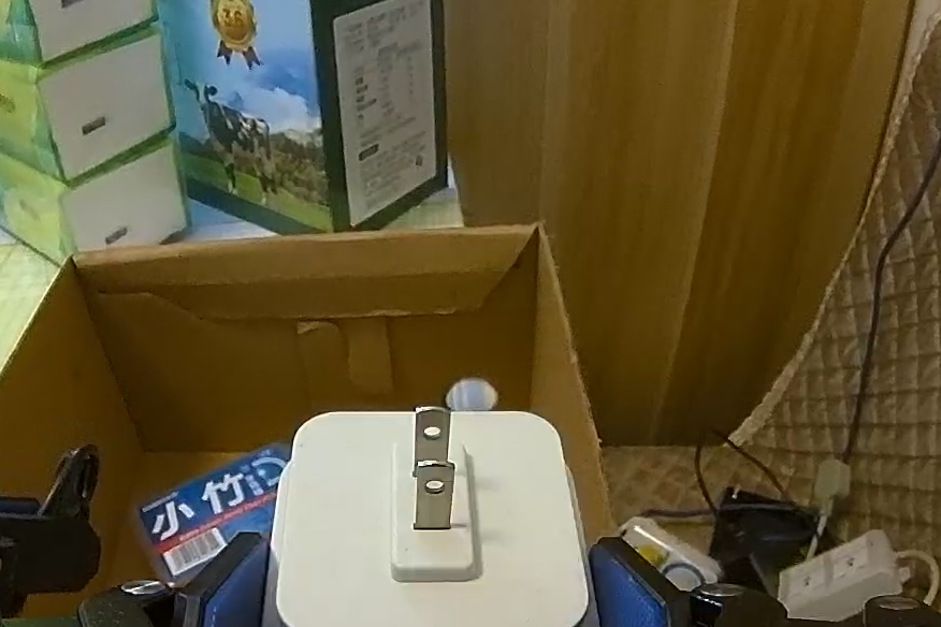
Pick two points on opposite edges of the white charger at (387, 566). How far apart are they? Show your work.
Real size ≈ 5.1 cm
Opposite edges: (271, 566), (587, 566)
Size in pixels = 587 − 271 = 316 px
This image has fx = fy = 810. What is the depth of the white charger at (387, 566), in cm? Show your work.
Distance from the camera = focal length × real size / size in pixels = 810 × 5.1 / 316 = 13.1 cm
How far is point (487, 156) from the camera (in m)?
0.709
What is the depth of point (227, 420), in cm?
40.2
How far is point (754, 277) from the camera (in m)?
0.831
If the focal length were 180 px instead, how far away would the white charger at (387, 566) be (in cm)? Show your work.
Distance from the camera = focal length × real size / size in pixels = 180 × 5.1 / 316 = 2.9 cm
